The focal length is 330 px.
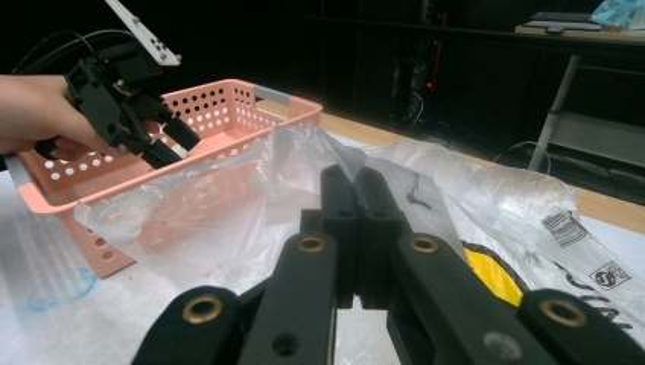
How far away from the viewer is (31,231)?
345 mm

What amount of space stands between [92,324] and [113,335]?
0.023 metres

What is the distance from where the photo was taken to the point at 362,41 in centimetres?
146.7

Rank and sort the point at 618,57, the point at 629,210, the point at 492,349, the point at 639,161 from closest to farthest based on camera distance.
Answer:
the point at 492,349 → the point at 629,210 → the point at 618,57 → the point at 639,161

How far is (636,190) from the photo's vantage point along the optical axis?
147.2cm

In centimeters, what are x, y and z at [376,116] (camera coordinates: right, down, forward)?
(28.9, -34.9, 175.4)

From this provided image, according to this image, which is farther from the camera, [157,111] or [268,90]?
[268,90]

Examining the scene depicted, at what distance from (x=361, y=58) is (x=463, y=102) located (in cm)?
68.2

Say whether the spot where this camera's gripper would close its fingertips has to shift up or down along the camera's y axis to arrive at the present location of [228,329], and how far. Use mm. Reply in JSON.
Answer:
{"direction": "down", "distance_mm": 17}

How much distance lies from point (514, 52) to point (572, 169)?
0.605m

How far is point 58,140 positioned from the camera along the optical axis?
1.030 ft

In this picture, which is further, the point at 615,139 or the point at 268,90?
the point at 615,139

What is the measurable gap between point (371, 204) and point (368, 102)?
5.384 feet

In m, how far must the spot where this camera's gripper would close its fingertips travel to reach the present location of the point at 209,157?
0.234

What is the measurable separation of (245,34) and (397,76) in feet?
2.777

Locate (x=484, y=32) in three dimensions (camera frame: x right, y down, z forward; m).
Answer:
(0.464, -0.427, 0.938)

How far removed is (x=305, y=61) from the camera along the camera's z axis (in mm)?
1526

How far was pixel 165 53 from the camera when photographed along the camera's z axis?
1.053 ft

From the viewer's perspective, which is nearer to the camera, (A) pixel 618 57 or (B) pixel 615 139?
(A) pixel 618 57

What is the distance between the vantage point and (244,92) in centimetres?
50.8

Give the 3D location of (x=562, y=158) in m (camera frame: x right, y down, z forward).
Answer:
(1.054, -0.102, 1.441)

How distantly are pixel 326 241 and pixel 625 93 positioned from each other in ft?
5.425

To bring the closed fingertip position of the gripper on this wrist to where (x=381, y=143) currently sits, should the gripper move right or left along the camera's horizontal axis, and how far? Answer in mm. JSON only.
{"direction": "right", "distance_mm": 86}

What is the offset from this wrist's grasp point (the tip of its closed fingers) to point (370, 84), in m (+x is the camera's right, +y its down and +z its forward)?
(0.228, -0.484, 1.502)

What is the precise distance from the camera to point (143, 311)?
0.258 meters

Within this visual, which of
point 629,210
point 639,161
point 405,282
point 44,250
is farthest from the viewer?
point 639,161

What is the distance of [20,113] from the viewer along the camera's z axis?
0.275m
